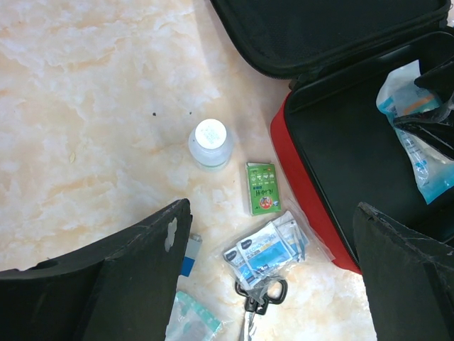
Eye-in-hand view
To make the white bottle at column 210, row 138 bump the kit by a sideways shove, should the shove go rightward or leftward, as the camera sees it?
Rightward
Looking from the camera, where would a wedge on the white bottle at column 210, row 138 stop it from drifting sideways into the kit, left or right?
Right
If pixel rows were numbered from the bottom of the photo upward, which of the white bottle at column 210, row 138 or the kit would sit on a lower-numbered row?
The white bottle
